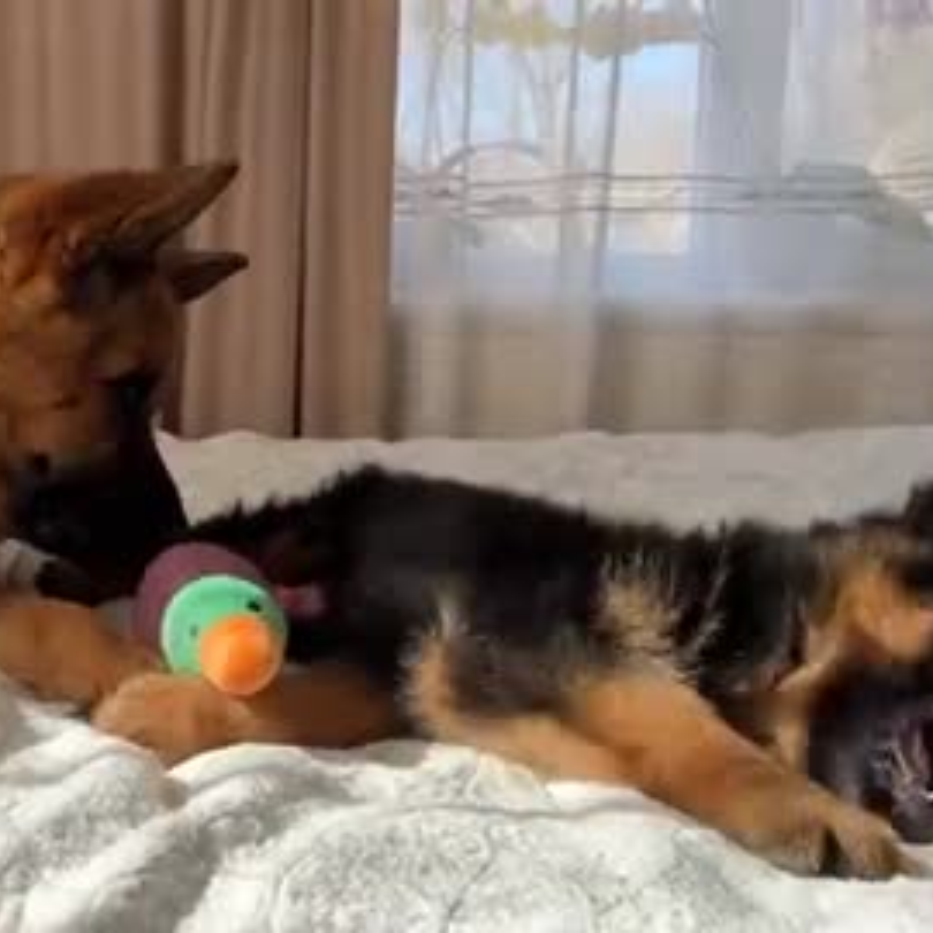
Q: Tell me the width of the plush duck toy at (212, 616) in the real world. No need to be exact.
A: Roughly 0.1 meters.
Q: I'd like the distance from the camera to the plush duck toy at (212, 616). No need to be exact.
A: Roughly 1.7 meters.
